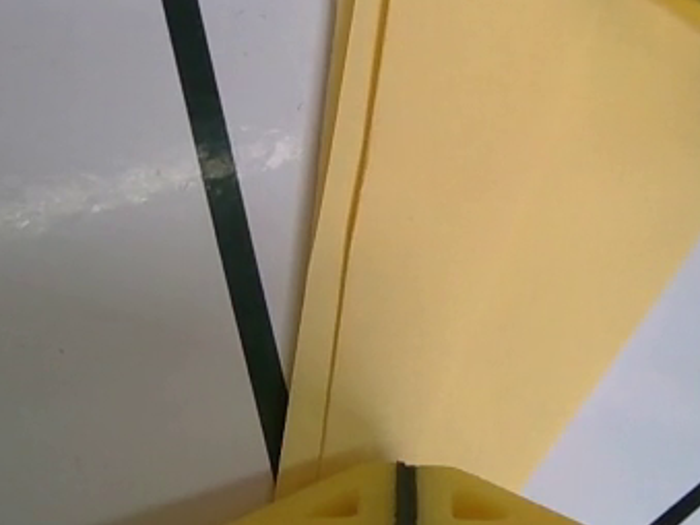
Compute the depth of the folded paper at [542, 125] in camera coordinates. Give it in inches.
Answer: 4.4
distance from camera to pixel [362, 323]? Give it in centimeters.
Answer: 9.6
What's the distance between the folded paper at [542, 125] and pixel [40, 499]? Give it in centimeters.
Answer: 7.7
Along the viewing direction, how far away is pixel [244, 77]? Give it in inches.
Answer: 3.4
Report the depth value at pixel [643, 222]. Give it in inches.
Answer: 5.0
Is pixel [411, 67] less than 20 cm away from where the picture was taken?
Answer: Yep
